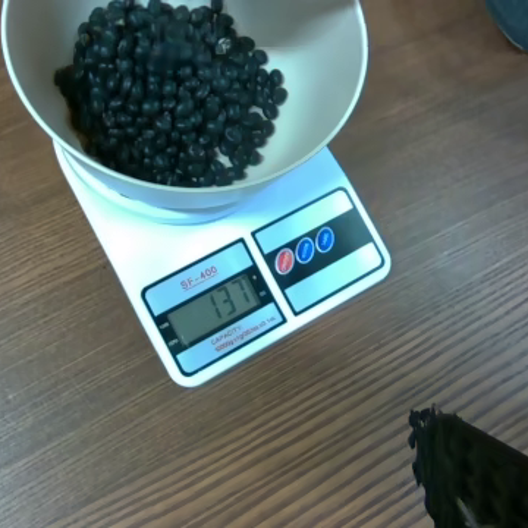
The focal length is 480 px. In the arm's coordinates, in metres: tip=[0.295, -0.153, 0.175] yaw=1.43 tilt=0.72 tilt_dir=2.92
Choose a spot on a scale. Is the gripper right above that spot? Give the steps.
Scale: pixel (235, 272)
Where the gripper would land: (180, 406)
Gap right in the picture ≈ 0.030 m
Gap up in the picture ≈ 0.076 m
Picture right, in the arm's axes = (cos(yaw), sin(yaw)) = (cos(1.43), sin(1.43)) = (0.140, 0.990)
Picture up, in the arm's axes = (-sin(yaw), cos(yaw)) = (-0.990, 0.140)
Move = gap right × picture right + gap up × picture up = 0.030 × (0.140, 0.990) + 0.076 × (-0.990, 0.140) = (-0.071, 0.040) m
Target = tip + move = (0.295, -0.153) + (-0.071, 0.040) = (0.224, -0.113) m
Distance to move = √((-0.071)² + 0.040²) = 0.081 m
Lined up (within 0.02 m)? 0.081 ≥ 0.02, so no
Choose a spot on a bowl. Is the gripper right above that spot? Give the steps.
Bowl: pixel (310, 31)
Where the gripper would land: (180, 406)
Gap right in the picture ≈ 0.065 m
Gap up in the picture ≈ 0.201 m
Picture right, in the arm's axes = (cos(yaw), sin(yaw)) = (cos(1.43), sin(1.43)) = (0.140, 0.990)
Picture up, in the arm's axes = (-sin(yaw), cos(yaw)) = (-0.990, 0.140)
Move = gap right × picture right + gap up × picture up = 0.065 × (0.140, 0.990) + 0.201 × (-0.990, 0.140) = (-0.190, 0.092) m
Target = tip + move = (0.295, -0.153) + (-0.190, 0.092) = (0.105, -0.061) m
Distance to move = √((-0.190)² + 0.092²) = 0.211 m
Lined up (within 0.02 m)? 0.211 ≥ 0.02, so no
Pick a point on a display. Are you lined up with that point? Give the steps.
Display: pixel (231, 299)
Where the gripper would land: (180, 406)
Gap right in the picture ≈ 0.027 m
Gap up in the picture ≈ 0.059 m
Picture right, in the arm's axes = (cos(yaw), sin(yaw)) = (cos(1.43), sin(1.43)) = (0.140, 0.990)
Picture up, in the arm's axes = (-sin(yaw), cos(yaw)) = (-0.990, 0.140)
Move = gap right × picture right + gap up × picture up = 0.027 × (0.140, 0.990) + 0.059 × (-0.990, 0.140) = (-0.055, 0.035) m
Target = tip + move = (0.295, -0.153) + (-0.055, 0.035) = (0.240, -0.118) m
Distance to move = √((-0.055)² + 0.035²) = 0.065 m
Lined up (within 0.02 m)? 0.065 ≥ 0.02, so no
